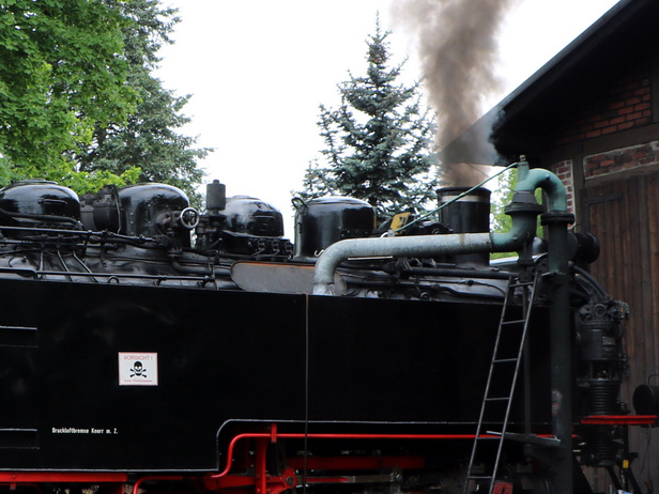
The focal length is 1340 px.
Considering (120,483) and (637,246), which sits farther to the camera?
(637,246)

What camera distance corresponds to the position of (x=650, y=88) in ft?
43.8

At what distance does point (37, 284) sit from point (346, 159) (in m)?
14.0

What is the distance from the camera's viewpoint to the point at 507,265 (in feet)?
38.4

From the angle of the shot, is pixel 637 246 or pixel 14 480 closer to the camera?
pixel 14 480

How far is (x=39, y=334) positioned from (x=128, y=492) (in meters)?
1.28

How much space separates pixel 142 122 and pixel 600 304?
20589mm

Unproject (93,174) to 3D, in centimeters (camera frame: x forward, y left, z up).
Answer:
(2720, 483, 147)

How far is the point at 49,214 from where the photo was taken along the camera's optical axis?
9574 mm

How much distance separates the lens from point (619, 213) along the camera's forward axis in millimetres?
13692

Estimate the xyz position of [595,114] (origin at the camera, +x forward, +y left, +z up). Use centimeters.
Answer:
(1402, -265, 135)

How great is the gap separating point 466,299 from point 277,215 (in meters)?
1.66

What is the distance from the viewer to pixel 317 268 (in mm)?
10536

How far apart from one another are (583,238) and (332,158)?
38.8ft

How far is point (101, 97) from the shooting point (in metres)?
18.1

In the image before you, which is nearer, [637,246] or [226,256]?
[226,256]

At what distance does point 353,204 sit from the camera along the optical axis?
441 inches

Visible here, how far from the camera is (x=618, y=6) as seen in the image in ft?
41.8

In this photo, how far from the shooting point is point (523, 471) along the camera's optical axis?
11246 millimetres

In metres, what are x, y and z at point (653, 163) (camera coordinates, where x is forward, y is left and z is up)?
(13.27, -3.03, 0.81)

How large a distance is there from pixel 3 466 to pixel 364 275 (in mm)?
3505
